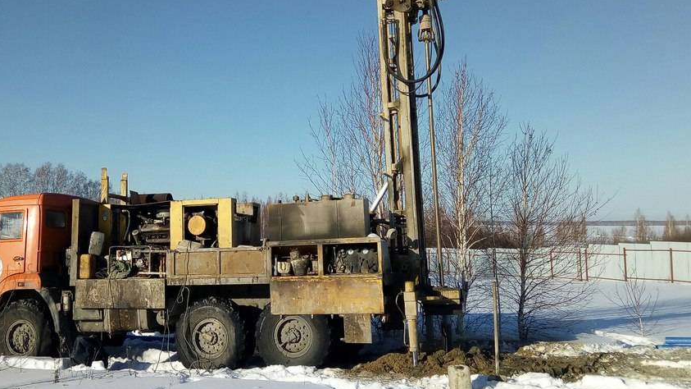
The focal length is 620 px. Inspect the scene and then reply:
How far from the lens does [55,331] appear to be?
427 inches

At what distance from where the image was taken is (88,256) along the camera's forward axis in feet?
35.0

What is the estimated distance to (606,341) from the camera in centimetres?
1271

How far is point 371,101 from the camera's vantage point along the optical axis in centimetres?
1643

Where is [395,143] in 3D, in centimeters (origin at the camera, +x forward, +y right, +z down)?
(1206, 95, -100)

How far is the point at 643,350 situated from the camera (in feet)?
37.4

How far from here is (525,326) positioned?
1356cm

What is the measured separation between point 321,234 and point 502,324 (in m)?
6.54

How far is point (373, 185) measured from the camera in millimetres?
16379

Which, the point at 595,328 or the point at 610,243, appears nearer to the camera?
the point at 595,328

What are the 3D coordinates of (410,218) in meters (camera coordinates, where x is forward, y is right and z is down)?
(10.82, 1.10, 0.41)

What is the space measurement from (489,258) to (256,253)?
17.5ft

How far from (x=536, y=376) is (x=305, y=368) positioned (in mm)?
3385

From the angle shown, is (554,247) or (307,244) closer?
(307,244)

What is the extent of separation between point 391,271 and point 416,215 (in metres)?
1.12

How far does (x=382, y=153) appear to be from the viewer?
53.2 feet

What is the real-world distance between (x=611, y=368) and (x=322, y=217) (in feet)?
16.4

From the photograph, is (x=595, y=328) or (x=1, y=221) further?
(x=595, y=328)

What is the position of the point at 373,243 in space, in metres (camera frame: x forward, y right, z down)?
(9.76, 0.42, 0.76)

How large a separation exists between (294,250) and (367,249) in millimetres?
1178

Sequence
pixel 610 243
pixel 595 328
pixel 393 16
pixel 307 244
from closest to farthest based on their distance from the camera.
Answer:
pixel 307 244, pixel 393 16, pixel 595 328, pixel 610 243

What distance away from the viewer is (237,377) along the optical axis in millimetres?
8933

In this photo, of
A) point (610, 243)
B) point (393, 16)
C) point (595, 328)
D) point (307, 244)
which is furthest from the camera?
point (610, 243)
